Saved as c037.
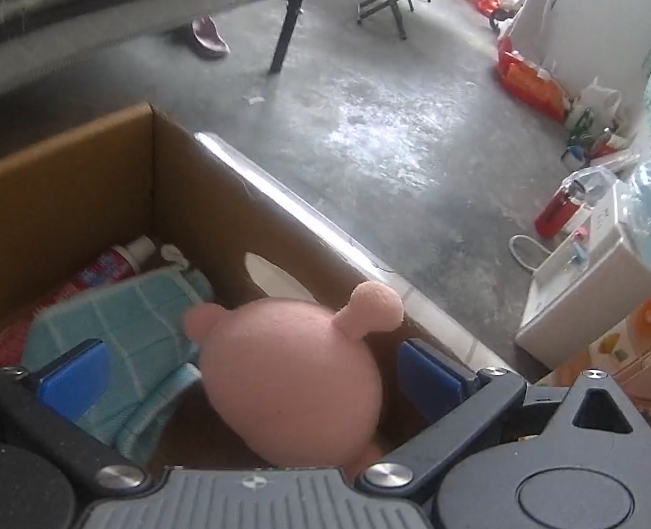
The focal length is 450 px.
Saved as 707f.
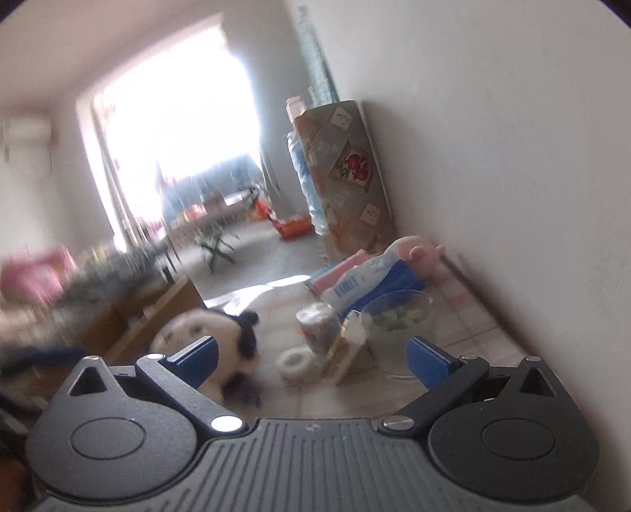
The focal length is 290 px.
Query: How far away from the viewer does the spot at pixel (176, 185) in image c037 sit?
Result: 28 cm.
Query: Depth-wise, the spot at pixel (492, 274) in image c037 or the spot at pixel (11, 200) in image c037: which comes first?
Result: The nearer one is the spot at pixel (11, 200) in image c037.
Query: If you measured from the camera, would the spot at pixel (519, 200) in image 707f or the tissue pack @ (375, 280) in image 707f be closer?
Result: The spot at pixel (519, 200) in image 707f is in front.
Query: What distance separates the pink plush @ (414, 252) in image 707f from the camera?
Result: About 41 cm from the camera.
